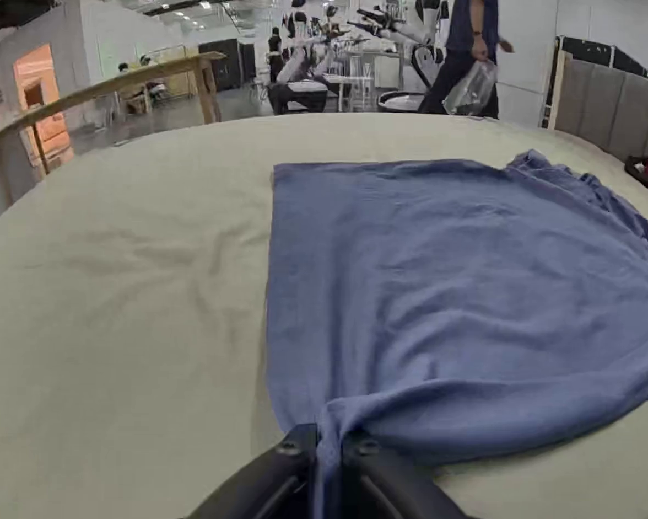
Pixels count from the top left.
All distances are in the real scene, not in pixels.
est. distance the spot at column 159, row 167 to the spot at column 54, row 360: 19.9 inches
depth of the spot at column 159, row 167: 23.3 inches
the spot at column 428, row 430 depth: 4.9 inches
range to the spot at column 88, row 403: 6.3 inches
the spot at column 298, row 321 camera range: 8.5 inches
the spot at column 54, row 360 observed depth: 7.4 inches
depth at the spot at column 340, row 335: 8.0 inches
